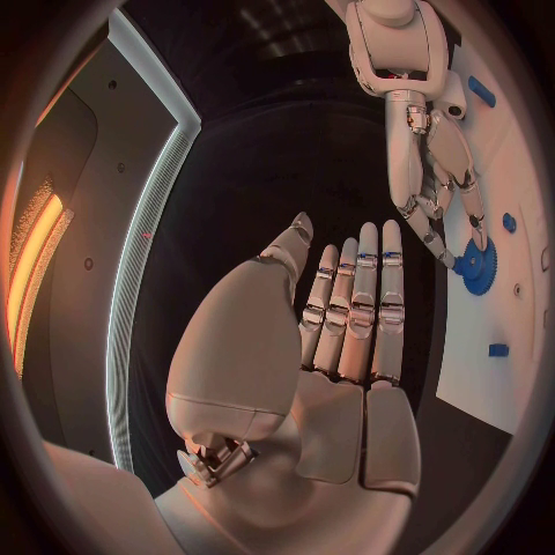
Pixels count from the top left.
### Where in the image do you see the pale light strip, and how far from the camera (in meters)?
(143, 243), 0.89 m

